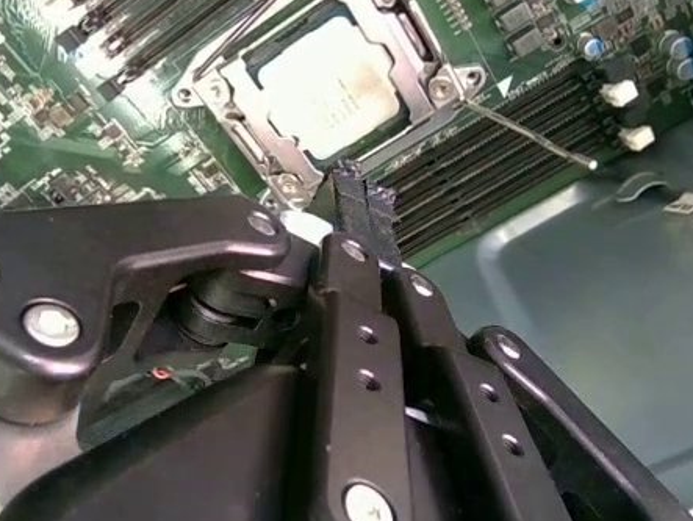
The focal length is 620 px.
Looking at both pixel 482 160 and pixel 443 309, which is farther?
pixel 482 160

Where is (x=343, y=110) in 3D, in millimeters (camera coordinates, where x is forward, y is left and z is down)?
(231, 1, -56)

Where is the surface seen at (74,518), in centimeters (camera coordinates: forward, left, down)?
(5.4, 2.4, 2.3)

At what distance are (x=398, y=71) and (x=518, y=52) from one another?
44 millimetres

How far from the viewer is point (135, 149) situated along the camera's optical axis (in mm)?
240

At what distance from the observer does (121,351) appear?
0.303 feet

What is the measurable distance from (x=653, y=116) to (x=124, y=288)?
23.3 cm

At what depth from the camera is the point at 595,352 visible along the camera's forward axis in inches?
7.87

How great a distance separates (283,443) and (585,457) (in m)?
0.054

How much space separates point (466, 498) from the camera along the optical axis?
0.080 meters

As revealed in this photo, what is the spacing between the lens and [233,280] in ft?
0.348

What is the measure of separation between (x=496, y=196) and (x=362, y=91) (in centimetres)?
7.4

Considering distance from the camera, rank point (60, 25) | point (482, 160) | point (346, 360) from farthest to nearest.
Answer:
point (482, 160)
point (60, 25)
point (346, 360)

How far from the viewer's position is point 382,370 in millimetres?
87

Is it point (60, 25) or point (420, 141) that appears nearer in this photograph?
point (60, 25)

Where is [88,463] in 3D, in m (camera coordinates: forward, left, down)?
(0.060, 0.026, 0.020)

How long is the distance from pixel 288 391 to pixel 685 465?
120mm

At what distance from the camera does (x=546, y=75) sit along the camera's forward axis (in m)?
0.239

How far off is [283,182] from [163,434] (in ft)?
0.611

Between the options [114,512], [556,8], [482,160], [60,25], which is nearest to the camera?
[114,512]

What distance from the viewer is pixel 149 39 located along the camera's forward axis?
216mm

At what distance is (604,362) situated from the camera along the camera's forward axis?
0.638 feet

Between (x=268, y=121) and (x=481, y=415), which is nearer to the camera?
(x=481, y=415)
